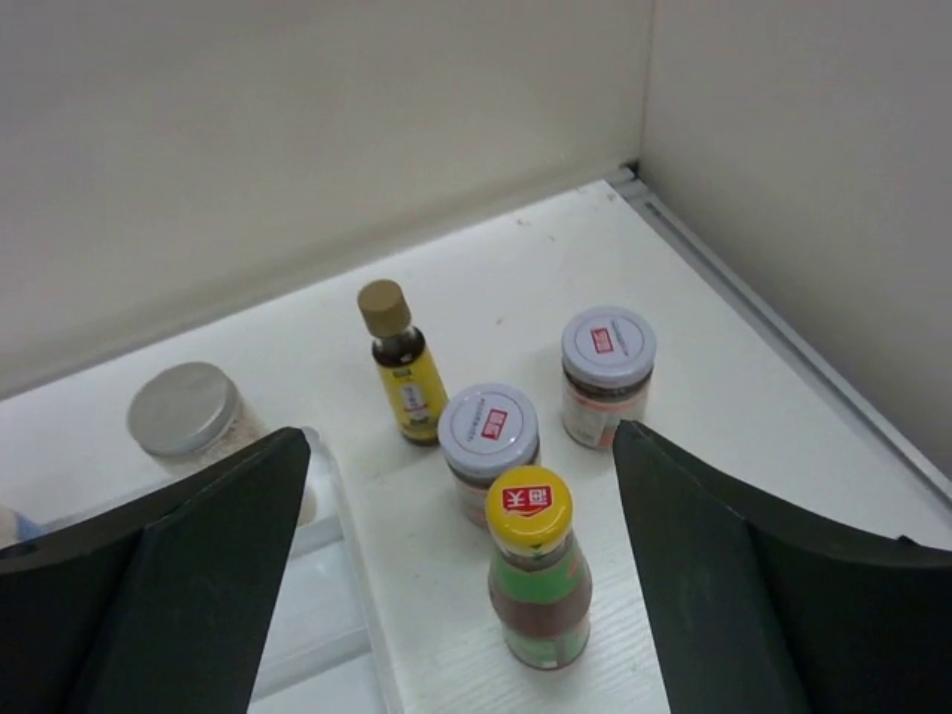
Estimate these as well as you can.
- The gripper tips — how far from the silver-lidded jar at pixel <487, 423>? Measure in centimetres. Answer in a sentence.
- It's 20.8 cm.
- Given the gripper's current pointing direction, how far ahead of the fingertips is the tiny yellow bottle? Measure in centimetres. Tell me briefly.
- 16.5 cm ahead.
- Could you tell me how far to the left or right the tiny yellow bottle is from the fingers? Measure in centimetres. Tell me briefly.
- Roughly 3.9 cm left for the tiny yellow bottle.
